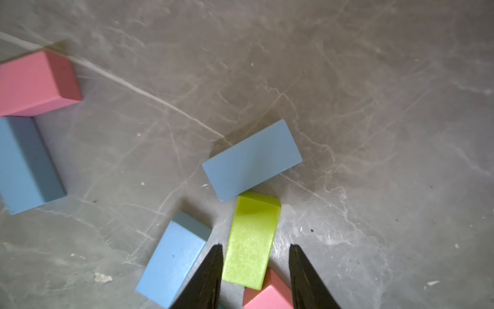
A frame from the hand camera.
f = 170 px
<question>Am I closer to the light blue block @ (x=265, y=155) or to the green block @ (x=256, y=217)?</question>
<answer>The green block.</answer>
<question>gripper cam: up or down to line up with the pink block @ (x=273, y=297)?</question>
<answer>Down.</answer>
<question>Relative to the gripper, how far over to the left or right is the pink block @ (x=273, y=297)?</question>
<answer>1.5 cm right.</answer>
